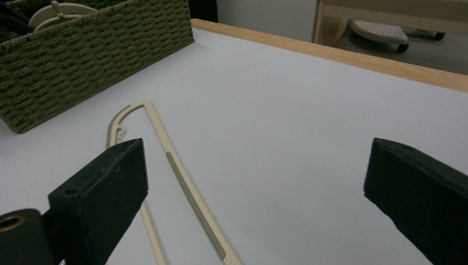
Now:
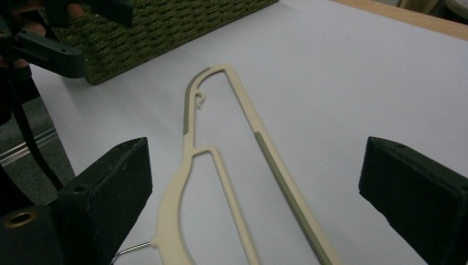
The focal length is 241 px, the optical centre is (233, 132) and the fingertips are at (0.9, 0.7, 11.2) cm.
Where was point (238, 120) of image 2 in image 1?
[154, 145]
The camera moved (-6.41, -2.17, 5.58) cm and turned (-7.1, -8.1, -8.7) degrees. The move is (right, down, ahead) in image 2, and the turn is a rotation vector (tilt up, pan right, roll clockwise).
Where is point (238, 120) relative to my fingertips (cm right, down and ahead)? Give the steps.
In image 1: (154, 145)
Lens distortion: small
Without the rotation = (154, 145) rotated by (7.1, 8.1, 8.7) degrees = (191, 106)
Parallax in x = 191 - 238 = -47 px
Pixels from centre = 191 - 233 = -42 px
Depth = (focal length · move right - pixels from centre · move ahead) / parallax = (241 · (-6.41) - (-42) · 5.58) / (-47) = (-1544.81 - (-234.36)) / (-47) = -1310.45 / (-47) = 27.9 cm
Right of the camera = (x - centre x) · depth / focal length = (238 - 233) · 27.9 / 241 = 0.6 cm
Down from the camera = (y - centre y) · depth / focal length = (120 - 132) · 27.9 / 241 = -1.4 cm
Offset = (right, down, depth) - fingertips = (0.6, -1.4, 27.9) - (0.9, 0.7, 11.2) = (-0.3, -2.1, 16.7) cm
Between the fingers? no
